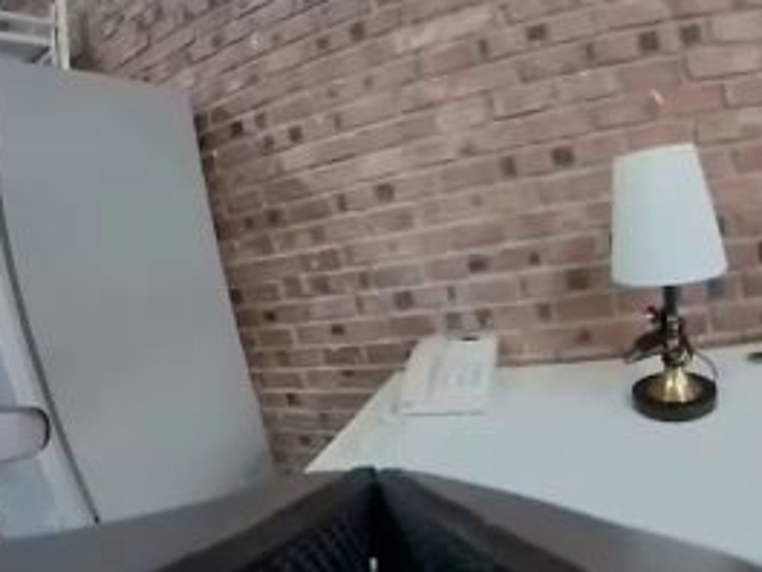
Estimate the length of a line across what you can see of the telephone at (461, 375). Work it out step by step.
True size ≈ 15.8 cm
Edges: (405, 375), (492, 375)
Size in the image = 492 − 405 = 87 px
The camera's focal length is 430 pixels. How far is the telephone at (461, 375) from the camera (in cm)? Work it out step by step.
Depth = focal length × true size ÷ size in the image = 430 × 15.8 ÷ 87 = 78.1 cm
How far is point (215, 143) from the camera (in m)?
1.051
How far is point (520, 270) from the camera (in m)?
0.837
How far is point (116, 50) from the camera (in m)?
1.140
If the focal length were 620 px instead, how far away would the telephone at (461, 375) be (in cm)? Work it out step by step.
Depth = focal length × true size ÷ size in the image = 620 × 15.8 ÷ 87 = 112.6 cm
